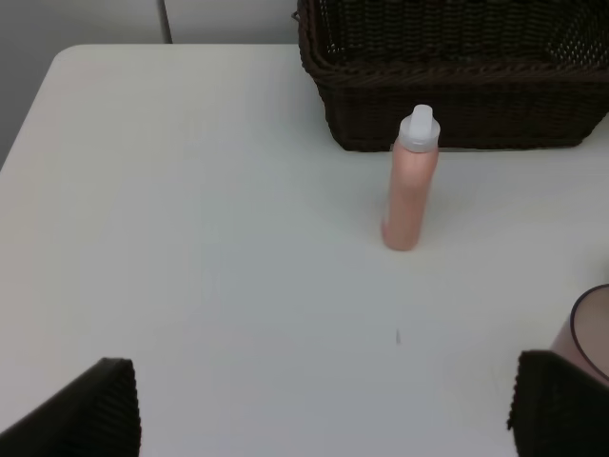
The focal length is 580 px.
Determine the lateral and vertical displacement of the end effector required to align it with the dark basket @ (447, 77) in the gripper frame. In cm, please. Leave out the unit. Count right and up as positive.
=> [10.8, 0.8]
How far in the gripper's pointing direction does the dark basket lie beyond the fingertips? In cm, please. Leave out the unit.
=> 36.8
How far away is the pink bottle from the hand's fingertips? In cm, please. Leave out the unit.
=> 29.9
